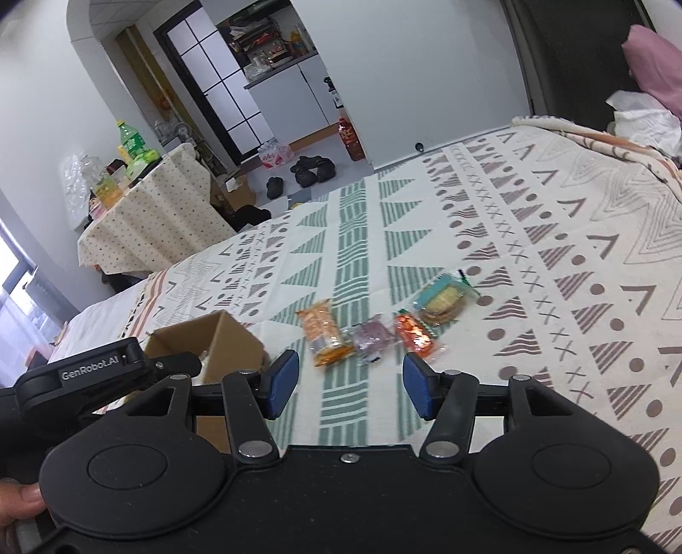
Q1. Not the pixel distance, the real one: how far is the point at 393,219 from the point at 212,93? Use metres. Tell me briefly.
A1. Around 3.180 m, point to point.

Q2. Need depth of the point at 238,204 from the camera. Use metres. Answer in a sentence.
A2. The point at 238,204 sits about 2.020 m away.

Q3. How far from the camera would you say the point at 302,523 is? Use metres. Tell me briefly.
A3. 0.038 m from the camera.

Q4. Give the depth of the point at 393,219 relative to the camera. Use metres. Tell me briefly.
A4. Depth: 0.491 m.

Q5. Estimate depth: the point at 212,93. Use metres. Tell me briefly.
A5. Estimated at 2.636 m.

